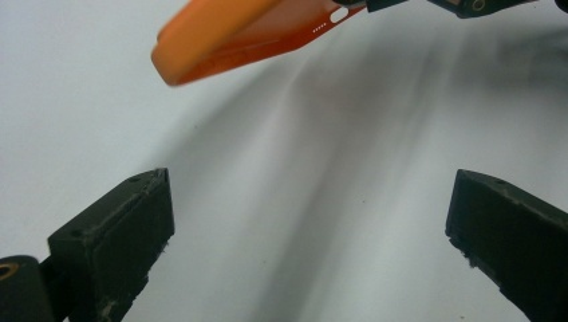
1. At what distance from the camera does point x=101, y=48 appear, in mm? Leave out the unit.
237
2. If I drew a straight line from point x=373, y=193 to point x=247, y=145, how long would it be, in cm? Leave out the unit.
9.1
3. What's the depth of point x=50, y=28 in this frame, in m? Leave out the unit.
0.246
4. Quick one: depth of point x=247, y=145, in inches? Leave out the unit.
8.0
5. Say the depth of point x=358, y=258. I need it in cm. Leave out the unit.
17.2
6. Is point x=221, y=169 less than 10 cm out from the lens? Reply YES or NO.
NO
